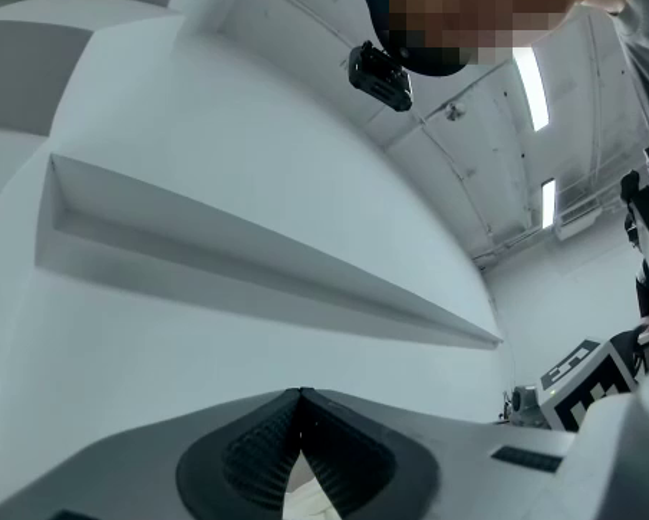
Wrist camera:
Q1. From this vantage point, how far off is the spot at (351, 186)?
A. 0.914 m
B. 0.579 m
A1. A

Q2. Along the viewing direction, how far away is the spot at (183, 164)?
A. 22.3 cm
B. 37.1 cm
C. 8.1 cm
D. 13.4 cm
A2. B

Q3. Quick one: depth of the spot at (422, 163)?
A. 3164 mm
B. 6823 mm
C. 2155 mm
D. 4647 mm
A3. C

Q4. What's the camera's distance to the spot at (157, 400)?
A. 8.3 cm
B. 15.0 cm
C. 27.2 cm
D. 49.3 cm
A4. C

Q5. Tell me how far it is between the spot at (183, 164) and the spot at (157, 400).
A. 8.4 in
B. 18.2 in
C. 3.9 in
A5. B

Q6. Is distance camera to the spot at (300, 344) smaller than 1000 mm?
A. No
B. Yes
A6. B

